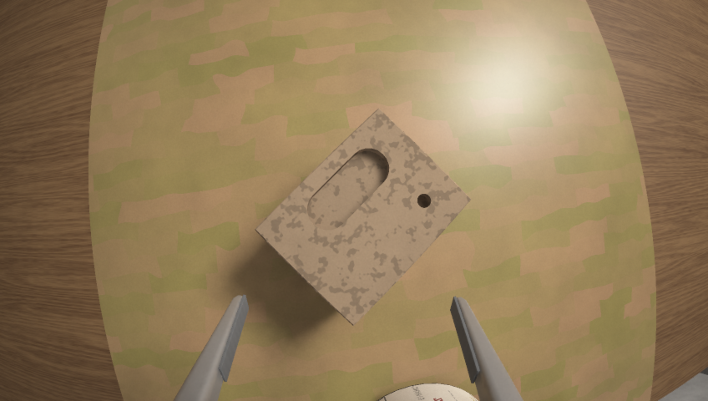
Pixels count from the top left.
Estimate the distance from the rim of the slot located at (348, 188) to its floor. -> 0.005 meters.
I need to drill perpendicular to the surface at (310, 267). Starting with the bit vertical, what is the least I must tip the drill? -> 0°.
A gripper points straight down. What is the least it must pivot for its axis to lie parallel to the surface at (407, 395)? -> 0°.
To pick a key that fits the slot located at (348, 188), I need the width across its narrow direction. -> 0.016 meters.
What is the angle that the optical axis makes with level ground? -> 83°.
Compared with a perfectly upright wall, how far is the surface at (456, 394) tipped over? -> 0°.
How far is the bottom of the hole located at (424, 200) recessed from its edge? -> 0.005 meters.
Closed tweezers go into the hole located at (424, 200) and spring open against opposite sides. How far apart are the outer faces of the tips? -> 0.006 meters.
